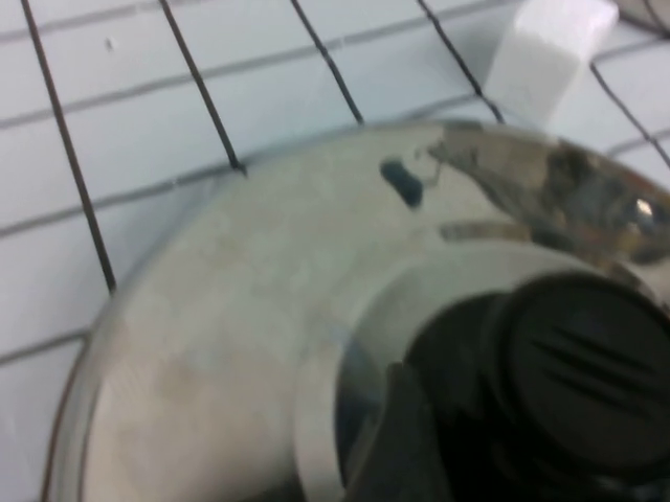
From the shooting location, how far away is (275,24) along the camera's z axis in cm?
29.1

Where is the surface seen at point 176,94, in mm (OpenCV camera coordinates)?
(-64, -68, 263)

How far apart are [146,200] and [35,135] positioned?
0.175 ft

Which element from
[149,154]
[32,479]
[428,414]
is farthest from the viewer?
[149,154]

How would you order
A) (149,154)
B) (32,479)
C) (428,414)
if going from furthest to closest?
(149,154) > (32,479) > (428,414)

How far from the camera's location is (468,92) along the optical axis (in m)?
0.28

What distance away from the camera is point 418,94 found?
273 millimetres

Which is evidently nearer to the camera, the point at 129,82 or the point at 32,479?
the point at 32,479

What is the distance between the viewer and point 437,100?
27.2 cm

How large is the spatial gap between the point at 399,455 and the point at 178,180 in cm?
18.0

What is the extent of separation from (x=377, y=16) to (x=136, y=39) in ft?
0.36

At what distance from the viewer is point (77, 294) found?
0.689 feet

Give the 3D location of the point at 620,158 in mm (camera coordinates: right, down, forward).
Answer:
(118, -41, 260)

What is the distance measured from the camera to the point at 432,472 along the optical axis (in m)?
0.08

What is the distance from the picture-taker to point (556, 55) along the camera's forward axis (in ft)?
0.80

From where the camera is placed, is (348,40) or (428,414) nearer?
(428,414)

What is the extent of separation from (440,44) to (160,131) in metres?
0.13

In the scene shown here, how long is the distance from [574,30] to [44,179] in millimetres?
205

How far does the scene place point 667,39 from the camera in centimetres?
30.2

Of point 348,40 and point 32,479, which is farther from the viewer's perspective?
point 348,40

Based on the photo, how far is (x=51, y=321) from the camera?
20.4cm

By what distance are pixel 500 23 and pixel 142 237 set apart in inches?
7.73

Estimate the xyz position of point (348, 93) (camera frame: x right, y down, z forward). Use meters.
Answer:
(0.007, -0.071, 0.271)
